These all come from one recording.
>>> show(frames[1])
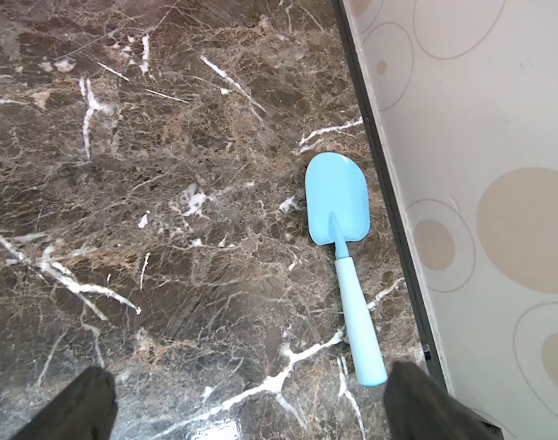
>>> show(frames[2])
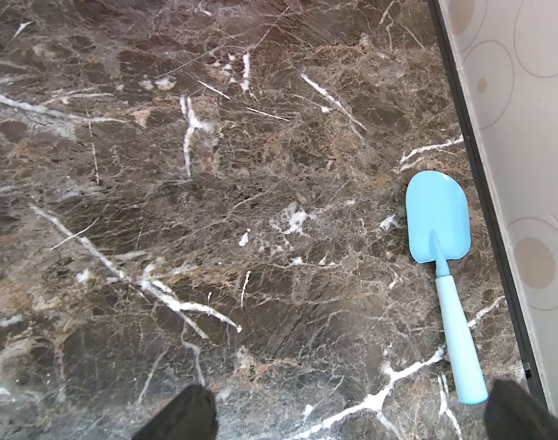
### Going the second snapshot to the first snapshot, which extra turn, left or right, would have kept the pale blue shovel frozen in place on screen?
Left.

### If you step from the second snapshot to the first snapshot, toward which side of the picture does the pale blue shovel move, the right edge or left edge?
Left edge.

